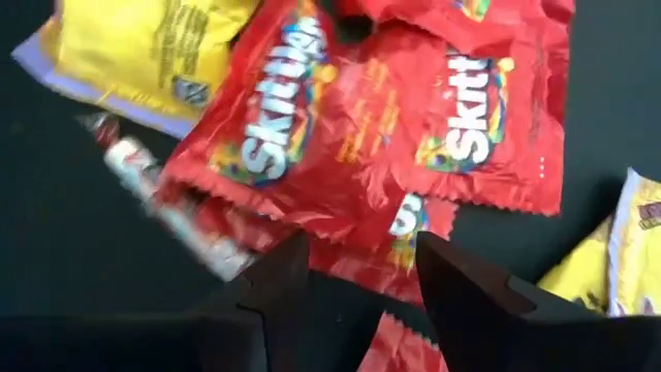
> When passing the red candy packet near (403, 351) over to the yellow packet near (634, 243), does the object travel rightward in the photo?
Yes
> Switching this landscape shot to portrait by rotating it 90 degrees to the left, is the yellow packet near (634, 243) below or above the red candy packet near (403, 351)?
Above
